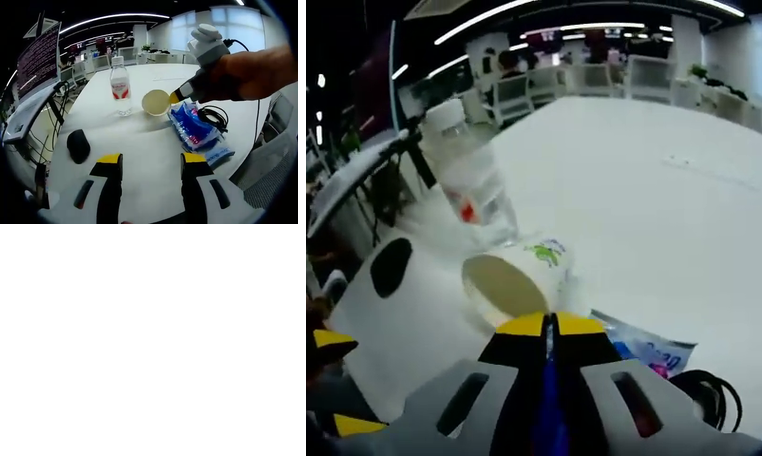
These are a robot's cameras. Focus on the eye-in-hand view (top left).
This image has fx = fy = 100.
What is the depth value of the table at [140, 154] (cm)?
19.6 centimetres
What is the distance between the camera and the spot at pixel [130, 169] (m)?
0.165 metres
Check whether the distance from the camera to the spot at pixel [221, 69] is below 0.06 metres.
No
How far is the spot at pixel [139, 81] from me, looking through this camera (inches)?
22.2 inches
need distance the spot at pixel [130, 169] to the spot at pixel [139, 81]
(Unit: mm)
494 millimetres
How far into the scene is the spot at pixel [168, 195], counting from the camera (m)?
0.122 metres
